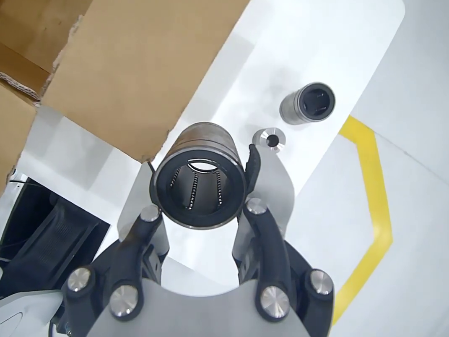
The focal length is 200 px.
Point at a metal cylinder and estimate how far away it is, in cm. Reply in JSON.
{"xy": [312, 102], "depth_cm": 26.9}
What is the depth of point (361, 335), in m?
1.010
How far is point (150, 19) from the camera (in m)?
0.169
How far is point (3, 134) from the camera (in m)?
0.183
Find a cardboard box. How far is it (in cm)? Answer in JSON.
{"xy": [158, 14], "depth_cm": 16.8}
